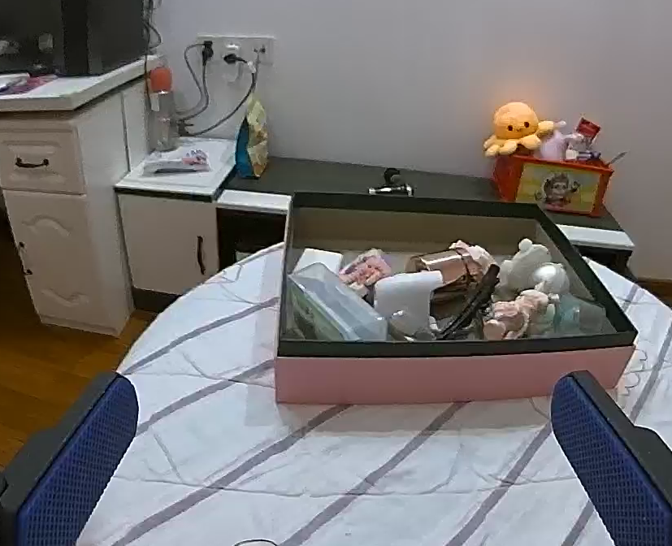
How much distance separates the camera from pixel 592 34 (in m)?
1.276

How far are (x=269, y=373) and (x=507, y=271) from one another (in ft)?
0.817

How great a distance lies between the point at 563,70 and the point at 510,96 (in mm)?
196

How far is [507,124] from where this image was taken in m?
1.314

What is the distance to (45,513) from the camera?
6.8 cm

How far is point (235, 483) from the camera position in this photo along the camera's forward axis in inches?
11.34

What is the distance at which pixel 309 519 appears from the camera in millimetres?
272

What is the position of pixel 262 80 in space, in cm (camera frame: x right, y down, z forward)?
(-22.9, -59.3, 146.3)

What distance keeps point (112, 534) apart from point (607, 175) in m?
1.462

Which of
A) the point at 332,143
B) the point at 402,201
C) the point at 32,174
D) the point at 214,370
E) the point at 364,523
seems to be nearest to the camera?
the point at 364,523

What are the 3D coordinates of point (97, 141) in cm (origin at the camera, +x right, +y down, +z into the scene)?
(-61.5, -32.7, 115.5)

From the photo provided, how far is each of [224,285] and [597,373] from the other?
1.112 feet

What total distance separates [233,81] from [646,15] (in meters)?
1.350

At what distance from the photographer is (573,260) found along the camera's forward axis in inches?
17.81

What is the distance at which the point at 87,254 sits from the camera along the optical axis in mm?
1244

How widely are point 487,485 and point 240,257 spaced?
116.3 cm

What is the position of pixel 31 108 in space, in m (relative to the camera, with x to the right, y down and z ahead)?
(-0.741, -0.382, 1.004)

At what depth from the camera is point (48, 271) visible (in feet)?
4.210

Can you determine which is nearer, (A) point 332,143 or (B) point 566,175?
(B) point 566,175

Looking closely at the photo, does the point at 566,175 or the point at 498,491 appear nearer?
the point at 498,491

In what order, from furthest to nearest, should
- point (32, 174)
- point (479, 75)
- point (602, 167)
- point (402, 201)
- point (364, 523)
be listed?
1. point (479, 75)
2. point (602, 167)
3. point (32, 174)
4. point (402, 201)
5. point (364, 523)

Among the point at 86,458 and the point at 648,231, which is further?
the point at 648,231

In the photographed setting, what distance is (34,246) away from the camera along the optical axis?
123.5cm
